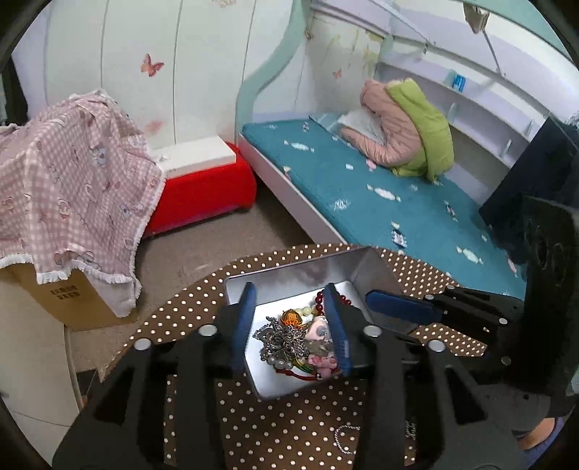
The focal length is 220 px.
the depth at the small orange knot ornament at pixel (x=291, y=317)? Answer in centimetres. Return JSON.
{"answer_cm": 19.7}
Farther one, point (x=300, y=410) or point (x=222, y=114)? Return JSON.
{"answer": "point (x=222, y=114)"}
Give the depth of point (x=346, y=243) relative to the camera. Answer in centimetres. Return JSON.
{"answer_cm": 73.7}
For point (x=282, y=163) and point (x=438, y=279), which is farther from the camera? Return JSON.
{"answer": "point (x=282, y=163)"}
Let me know whether point (x=186, y=147) is farther from the camera than 200 centimeters. Return JSON.
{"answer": false}
Looking at this photo, what's the depth of point (x=381, y=121)? Answer in centimetres. Return JSON.
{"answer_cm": 107.8}
